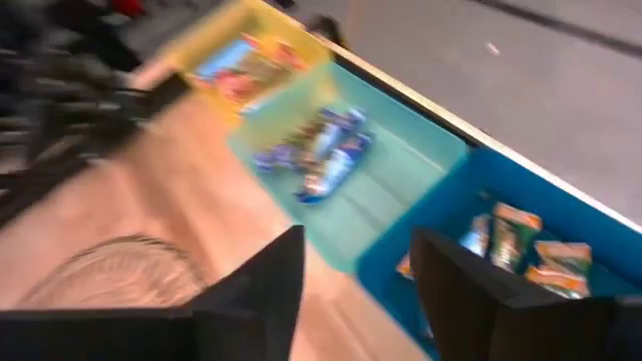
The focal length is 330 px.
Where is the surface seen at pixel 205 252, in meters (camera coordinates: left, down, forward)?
(0.159, 0.096, 0.430)

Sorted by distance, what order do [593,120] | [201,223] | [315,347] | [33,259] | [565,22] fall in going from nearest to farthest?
[315,347]
[201,223]
[33,259]
[593,120]
[565,22]

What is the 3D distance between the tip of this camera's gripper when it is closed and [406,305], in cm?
25.0

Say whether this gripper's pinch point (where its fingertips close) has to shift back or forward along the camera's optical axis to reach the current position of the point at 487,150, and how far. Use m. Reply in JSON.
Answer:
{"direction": "forward", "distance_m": 0.208}

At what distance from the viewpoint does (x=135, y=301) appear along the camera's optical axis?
41.9 cm

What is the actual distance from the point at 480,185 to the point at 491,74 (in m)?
1.256

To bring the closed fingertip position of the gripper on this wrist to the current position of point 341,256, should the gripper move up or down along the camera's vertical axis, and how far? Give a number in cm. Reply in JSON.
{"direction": "down", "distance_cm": 6.9}

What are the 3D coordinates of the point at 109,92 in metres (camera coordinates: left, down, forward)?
(0.398, -0.159, 0.597)

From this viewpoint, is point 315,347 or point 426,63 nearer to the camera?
point 315,347

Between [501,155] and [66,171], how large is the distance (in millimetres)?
708

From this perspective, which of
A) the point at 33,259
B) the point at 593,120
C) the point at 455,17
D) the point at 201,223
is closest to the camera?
the point at 201,223

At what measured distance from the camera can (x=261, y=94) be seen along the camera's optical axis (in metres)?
0.531

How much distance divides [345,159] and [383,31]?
60.85 inches

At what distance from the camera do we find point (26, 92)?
1.186ft

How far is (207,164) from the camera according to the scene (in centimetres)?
51.3

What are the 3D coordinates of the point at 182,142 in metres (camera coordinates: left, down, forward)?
(0.245, -0.062, 0.558)

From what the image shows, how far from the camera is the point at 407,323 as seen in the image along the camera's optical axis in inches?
12.41

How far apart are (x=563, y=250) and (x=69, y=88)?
0.566 metres

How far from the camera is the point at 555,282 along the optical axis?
11.56 inches

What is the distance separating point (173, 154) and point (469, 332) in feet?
1.847

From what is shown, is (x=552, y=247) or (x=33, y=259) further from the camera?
(x=33, y=259)

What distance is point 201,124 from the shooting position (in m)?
0.568

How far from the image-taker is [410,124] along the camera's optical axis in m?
0.394

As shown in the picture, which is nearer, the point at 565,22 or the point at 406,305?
the point at 406,305

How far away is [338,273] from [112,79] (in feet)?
1.871

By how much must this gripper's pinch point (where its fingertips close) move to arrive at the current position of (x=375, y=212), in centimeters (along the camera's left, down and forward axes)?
(-4.8, 2.0, 28.1)

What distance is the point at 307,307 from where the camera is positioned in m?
0.356
